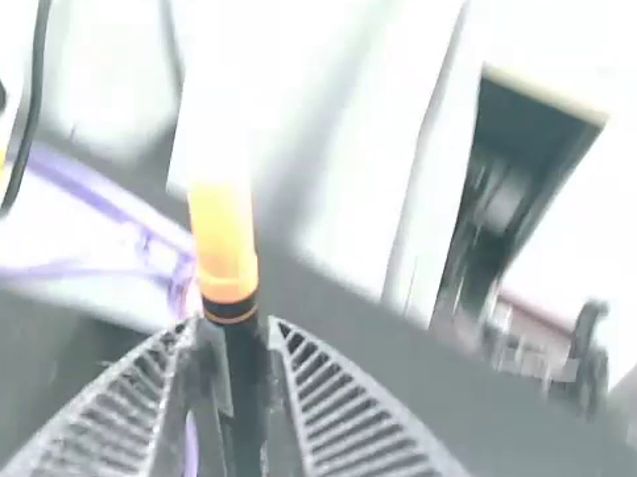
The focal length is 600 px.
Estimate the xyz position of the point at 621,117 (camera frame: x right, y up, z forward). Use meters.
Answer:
(0.792, 0.317, 1.635)

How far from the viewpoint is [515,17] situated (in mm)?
1616

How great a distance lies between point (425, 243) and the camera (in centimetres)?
72.9

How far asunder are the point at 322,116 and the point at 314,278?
0.213 metres

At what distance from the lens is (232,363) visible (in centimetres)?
12.4

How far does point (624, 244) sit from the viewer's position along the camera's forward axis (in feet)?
5.616

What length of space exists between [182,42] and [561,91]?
1188 millimetres

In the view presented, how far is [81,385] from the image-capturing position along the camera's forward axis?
0.347 meters

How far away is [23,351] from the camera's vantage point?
0.354 meters

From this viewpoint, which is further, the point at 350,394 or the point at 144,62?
the point at 144,62

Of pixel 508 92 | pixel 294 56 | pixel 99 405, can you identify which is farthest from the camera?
pixel 508 92

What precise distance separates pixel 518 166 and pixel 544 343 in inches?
20.49

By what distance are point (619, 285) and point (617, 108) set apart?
1.609ft

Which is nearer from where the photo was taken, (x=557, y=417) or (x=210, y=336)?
(x=210, y=336)

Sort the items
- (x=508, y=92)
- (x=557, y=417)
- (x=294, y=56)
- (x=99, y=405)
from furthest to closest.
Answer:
1. (x=508, y=92)
2. (x=294, y=56)
3. (x=557, y=417)
4. (x=99, y=405)

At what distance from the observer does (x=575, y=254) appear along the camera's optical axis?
1.813 metres

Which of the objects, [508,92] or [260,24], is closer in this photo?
[260,24]

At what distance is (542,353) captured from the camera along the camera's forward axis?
1.745 metres

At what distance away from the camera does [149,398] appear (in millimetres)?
98

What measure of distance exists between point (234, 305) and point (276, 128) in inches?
21.04

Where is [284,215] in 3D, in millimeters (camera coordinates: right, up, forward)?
(-40, 27, 688)

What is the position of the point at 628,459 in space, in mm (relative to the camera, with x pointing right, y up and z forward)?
(214, -153, 436)

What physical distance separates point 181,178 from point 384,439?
0.490 metres
